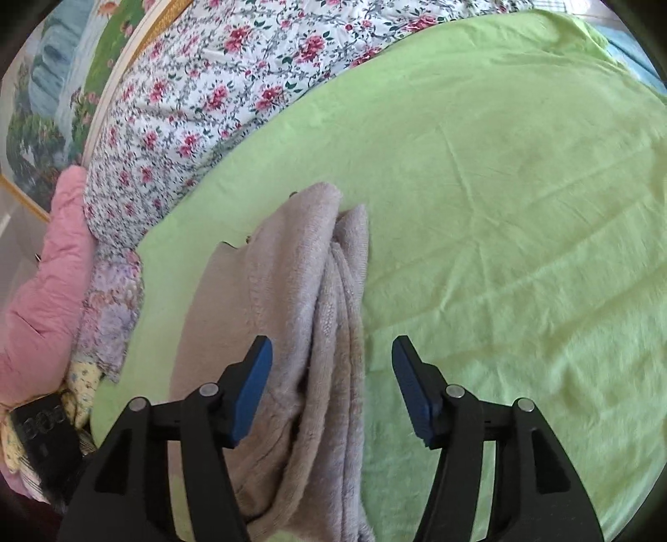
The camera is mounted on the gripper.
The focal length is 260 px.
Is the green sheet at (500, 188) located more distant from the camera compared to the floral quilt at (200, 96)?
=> no
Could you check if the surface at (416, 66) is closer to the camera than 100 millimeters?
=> no
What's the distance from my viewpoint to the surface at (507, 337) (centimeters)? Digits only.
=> 10.7
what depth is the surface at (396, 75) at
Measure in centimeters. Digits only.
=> 26.1
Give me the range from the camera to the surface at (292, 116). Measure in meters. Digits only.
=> 0.338
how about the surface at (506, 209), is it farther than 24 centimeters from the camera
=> no
